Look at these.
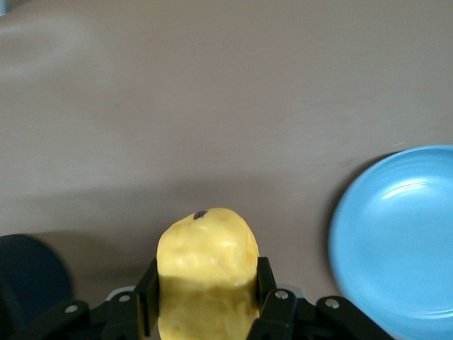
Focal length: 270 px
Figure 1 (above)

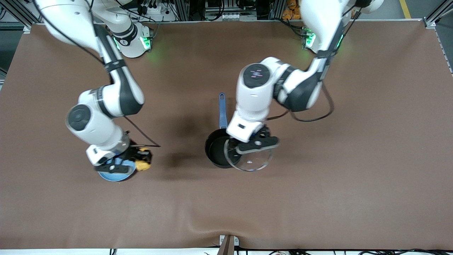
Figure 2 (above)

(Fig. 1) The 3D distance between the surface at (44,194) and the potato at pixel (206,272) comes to 32 centimetres.
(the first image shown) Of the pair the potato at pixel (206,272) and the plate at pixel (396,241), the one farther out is the plate.
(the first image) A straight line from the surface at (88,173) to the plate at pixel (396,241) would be 36 centimetres long.
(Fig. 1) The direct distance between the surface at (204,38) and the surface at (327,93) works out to 16 centimetres.
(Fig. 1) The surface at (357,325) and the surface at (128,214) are 29 centimetres apart.
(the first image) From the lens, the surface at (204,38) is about 32 centimetres away.
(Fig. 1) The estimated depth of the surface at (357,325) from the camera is 9 centimetres.
